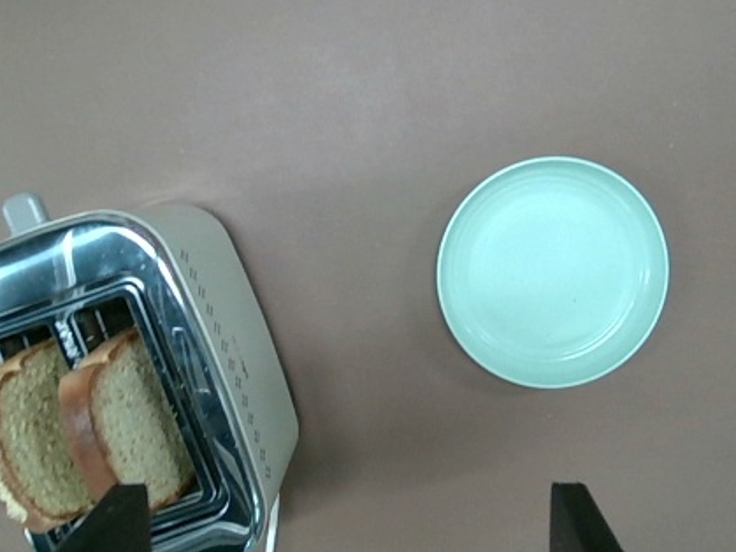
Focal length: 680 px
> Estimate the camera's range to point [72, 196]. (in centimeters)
about 60.3 cm
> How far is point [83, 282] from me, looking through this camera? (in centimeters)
about 42.5 cm
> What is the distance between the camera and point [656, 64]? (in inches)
about 22.4 in
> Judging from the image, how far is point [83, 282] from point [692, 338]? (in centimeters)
about 50.1 cm
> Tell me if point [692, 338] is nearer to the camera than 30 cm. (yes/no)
no
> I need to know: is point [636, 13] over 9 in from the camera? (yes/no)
yes
